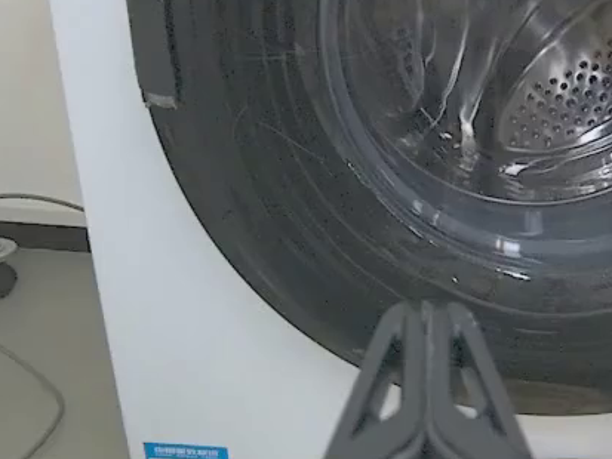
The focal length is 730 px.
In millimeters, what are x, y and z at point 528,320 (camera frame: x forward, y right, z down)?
(478, 151, 63)

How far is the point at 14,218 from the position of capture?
47.22 inches

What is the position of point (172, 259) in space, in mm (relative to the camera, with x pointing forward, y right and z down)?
(528, -91, 22)

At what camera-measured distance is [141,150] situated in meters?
0.490

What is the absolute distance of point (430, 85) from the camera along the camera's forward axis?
48.3 cm

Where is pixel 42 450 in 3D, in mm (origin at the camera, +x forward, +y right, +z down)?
(827, -282, 242)

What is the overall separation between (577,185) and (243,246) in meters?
0.236

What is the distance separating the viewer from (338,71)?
470 millimetres

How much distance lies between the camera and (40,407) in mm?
890

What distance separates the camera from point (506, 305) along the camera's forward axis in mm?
481

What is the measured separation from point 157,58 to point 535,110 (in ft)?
0.799

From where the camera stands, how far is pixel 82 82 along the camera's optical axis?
1.564 ft

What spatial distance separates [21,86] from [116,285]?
653 millimetres

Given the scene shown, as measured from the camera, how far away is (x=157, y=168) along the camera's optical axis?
19.45 inches

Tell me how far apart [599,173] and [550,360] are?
0.138 metres

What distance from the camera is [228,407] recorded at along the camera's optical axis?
586 mm
